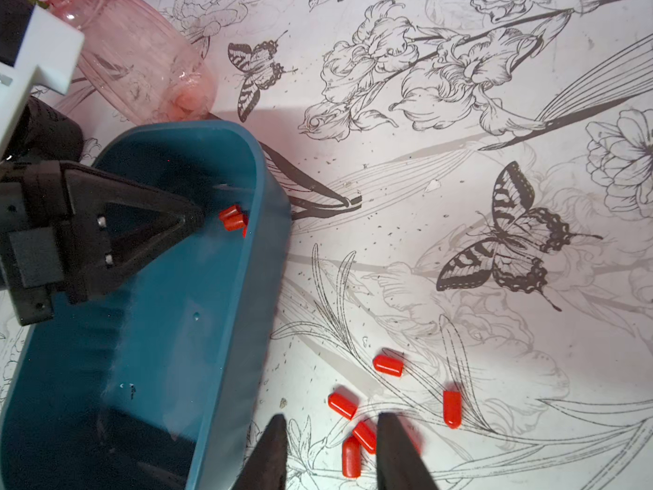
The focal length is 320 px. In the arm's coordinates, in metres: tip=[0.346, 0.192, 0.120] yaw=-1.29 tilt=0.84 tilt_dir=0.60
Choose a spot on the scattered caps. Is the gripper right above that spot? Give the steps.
Scattered caps: pixel (364, 437)
Where the gripper would land: (391, 399)
Gap right in the picture ~ -0.016 m
Gap up in the picture ~ -0.018 m
Picture right, in the arm's axes = (cos(yaw), sin(yaw)) = (cos(-1.29), sin(-1.29)) = (0.277, -0.961)
Picture up, in the arm's axes = (-sin(yaw), cos(yaw)) = (0.961, 0.277)
Move = gap right * picture right + gap up * picture up = -0.016 * (0.277, -0.961) + (-0.018) * (0.961, 0.277) = (-0.022, 0.010) m
Goal = tip + move = (0.346, 0.192) + (-0.022, 0.010) = (0.324, 0.202) m
Distance to move = sqrt((-0.022)**2 + 0.010**2) = 0.024 m
Lined up (within 0.02 m)? 0.024 >= 0.02, so no
